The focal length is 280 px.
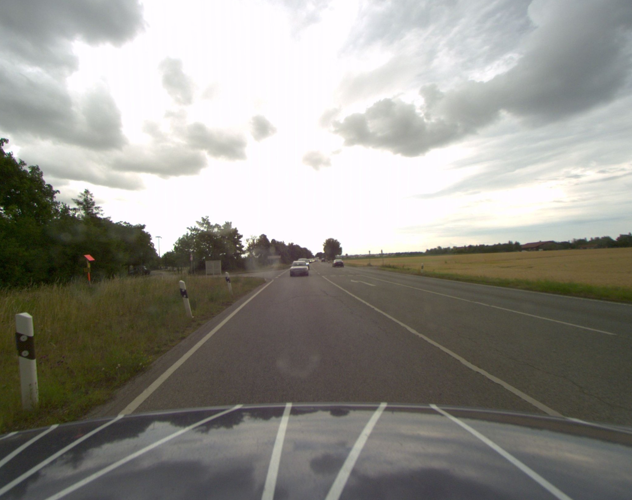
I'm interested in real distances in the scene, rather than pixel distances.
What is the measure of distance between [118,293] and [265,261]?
2522 inches

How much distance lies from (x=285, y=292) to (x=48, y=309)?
8.92 m

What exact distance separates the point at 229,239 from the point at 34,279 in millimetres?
34574

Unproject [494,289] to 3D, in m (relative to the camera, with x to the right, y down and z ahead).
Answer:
(8.70, 1.97, 14.64)

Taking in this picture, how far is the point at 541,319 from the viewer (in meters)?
7.67

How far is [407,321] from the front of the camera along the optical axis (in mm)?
7420

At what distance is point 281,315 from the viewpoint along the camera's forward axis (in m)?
8.19

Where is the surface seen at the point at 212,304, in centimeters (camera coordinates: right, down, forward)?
(-387, 202, 994)

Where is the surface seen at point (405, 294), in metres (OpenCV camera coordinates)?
(3.93, 2.00, 12.91)

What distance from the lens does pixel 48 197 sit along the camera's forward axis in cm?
1982

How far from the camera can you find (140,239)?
56528mm

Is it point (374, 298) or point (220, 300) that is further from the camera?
point (374, 298)

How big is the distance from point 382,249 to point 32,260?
38646 mm

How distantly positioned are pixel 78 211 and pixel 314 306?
5524 centimetres

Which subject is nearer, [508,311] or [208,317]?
[208,317]

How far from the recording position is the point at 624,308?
30.4 feet

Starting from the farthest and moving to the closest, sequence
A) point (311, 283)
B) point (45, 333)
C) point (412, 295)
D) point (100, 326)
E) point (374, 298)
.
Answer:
point (311, 283), point (412, 295), point (374, 298), point (100, 326), point (45, 333)

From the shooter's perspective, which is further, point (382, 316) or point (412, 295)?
point (412, 295)

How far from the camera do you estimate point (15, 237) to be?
12.0 meters

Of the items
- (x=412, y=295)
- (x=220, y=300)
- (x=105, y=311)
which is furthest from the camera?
(x=412, y=295)

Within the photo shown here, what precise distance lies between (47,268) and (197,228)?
3458 cm

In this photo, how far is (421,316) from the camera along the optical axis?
7907 mm

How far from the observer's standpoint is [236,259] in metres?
56.2
